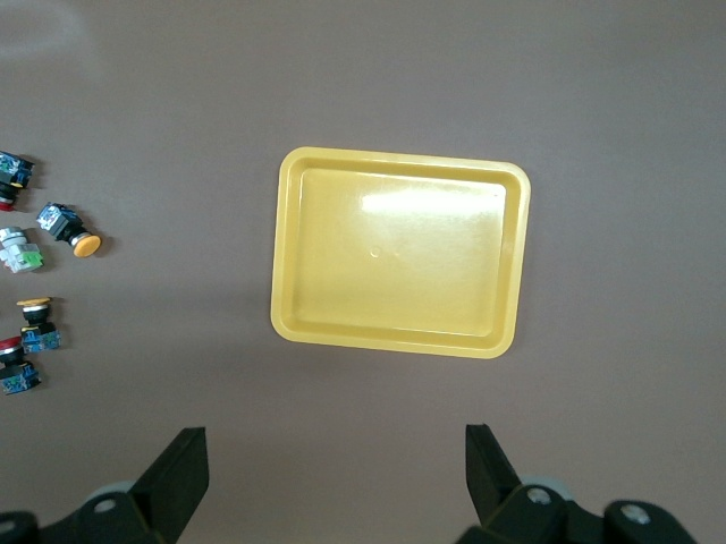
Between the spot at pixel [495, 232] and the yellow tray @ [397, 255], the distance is 14 centimeters.
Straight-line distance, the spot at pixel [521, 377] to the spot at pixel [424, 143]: 35 centimeters.
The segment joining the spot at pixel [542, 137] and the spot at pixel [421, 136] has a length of 16 centimeters.
